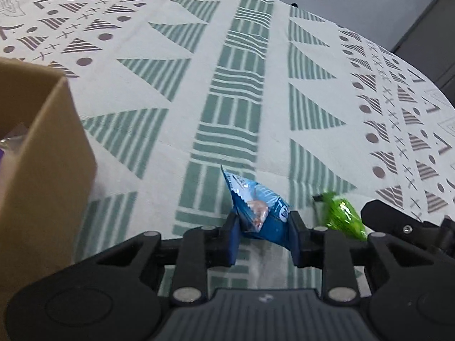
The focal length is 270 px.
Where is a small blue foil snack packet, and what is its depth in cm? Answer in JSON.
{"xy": [263, 212], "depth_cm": 13.4}
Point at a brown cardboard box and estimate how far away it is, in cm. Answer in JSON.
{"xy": [46, 188], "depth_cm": 7.9}
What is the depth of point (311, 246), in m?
0.101
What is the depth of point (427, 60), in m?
1.090
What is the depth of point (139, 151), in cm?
18.2
